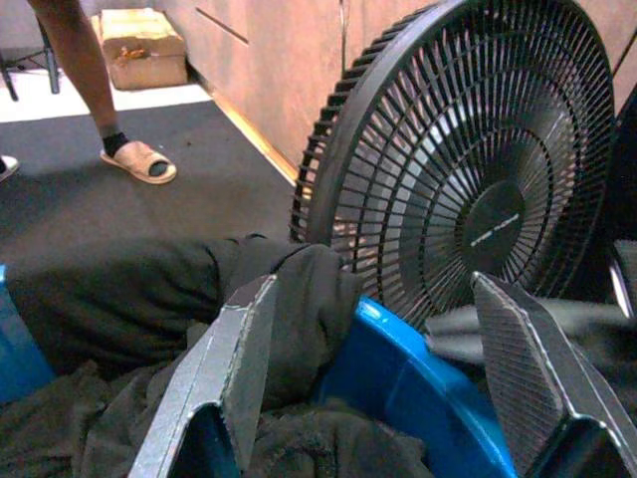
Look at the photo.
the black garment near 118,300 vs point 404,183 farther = point 404,183
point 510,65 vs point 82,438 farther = point 510,65
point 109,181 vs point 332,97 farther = point 109,181
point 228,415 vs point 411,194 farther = point 411,194
